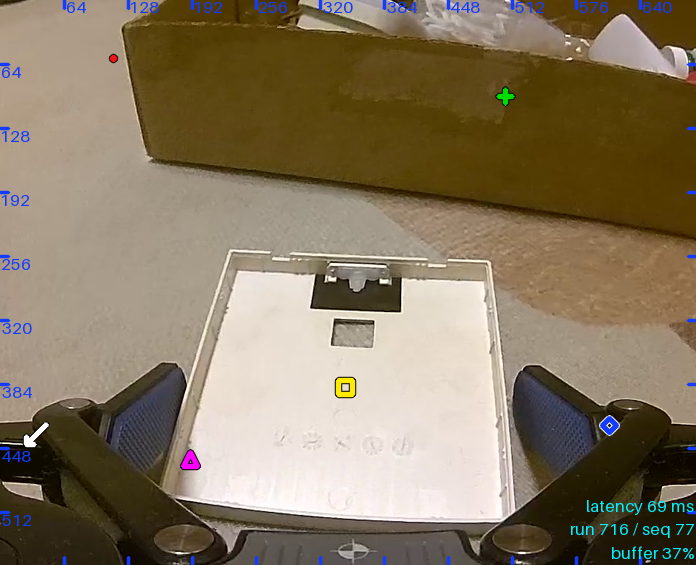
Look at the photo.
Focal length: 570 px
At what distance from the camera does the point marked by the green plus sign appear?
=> ~181 millimetres.
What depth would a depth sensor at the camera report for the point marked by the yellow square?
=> ~142 millimetres.
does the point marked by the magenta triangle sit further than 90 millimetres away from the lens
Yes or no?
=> Yes.
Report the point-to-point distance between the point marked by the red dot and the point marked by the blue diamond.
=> ~354 millimetres.
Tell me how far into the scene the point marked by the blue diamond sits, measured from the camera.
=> ~91 millimetres.
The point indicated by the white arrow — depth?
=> ~81 millimetres.
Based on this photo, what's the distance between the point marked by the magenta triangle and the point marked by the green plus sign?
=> ~147 millimetres.
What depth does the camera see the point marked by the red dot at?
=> ~331 millimetres.
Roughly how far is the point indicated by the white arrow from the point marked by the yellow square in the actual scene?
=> ~80 millimetres.
